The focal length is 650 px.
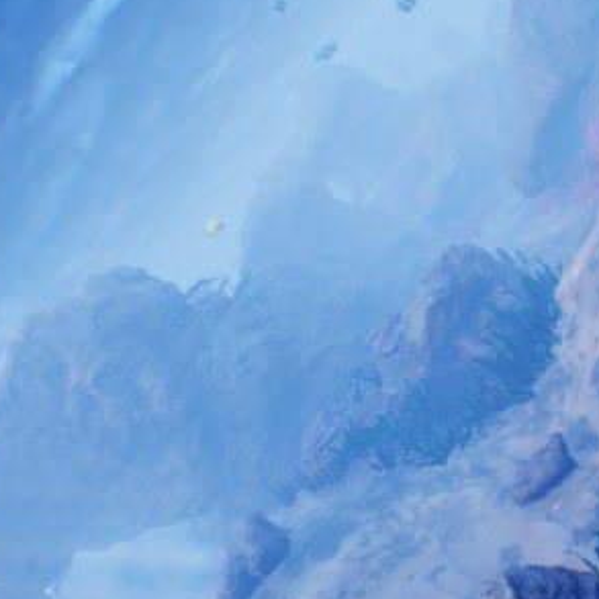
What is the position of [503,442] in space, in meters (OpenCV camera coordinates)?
(3.78, 2.65, 11.47)

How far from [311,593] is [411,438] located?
15.2 ft

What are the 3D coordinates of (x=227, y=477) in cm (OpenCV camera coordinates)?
(-204, 528, 1897)

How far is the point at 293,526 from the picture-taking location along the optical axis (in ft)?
44.5

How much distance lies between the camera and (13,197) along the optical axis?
20688 millimetres

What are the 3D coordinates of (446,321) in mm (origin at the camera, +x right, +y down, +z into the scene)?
(3447, 568, 14899)

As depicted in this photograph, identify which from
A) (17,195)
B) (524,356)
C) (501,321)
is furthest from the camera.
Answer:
(17,195)

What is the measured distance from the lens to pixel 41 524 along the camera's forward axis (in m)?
18.8

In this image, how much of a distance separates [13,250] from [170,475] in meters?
10.1

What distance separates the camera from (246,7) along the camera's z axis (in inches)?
1111

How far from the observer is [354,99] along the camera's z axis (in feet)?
115

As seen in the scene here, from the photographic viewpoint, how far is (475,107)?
30.9 metres

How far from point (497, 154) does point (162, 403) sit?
1955cm

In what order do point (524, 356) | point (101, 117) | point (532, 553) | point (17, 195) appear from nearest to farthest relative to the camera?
point (532, 553)
point (524, 356)
point (17, 195)
point (101, 117)

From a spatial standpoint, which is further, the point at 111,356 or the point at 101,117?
the point at 101,117

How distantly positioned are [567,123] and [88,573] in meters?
26.5

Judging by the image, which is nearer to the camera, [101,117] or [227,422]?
[227,422]

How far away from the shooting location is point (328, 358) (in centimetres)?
1912

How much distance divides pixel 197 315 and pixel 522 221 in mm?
11196

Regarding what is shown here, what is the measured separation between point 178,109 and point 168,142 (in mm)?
2461

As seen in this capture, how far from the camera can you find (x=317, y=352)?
19331 mm

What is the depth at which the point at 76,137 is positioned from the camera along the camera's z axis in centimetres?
2189

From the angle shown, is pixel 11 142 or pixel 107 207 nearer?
pixel 11 142
